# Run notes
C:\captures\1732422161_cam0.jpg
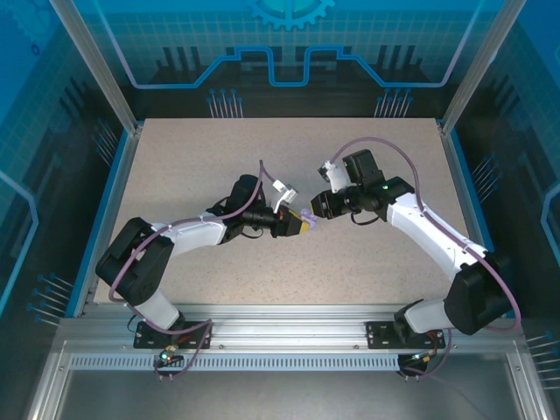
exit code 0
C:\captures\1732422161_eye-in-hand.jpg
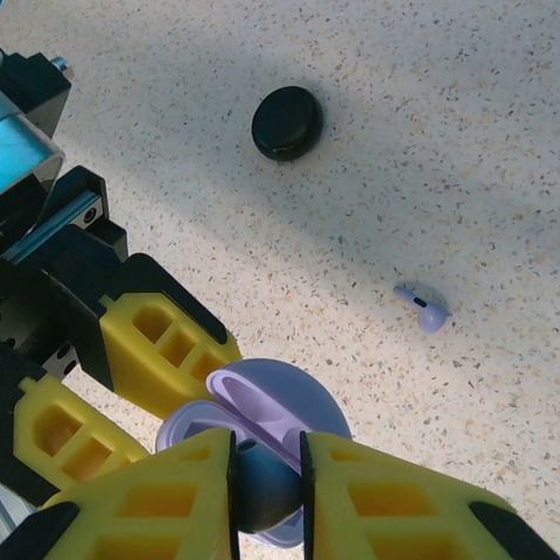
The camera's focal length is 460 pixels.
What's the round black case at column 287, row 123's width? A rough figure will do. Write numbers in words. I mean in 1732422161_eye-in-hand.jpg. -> Forty-eight millimetres.
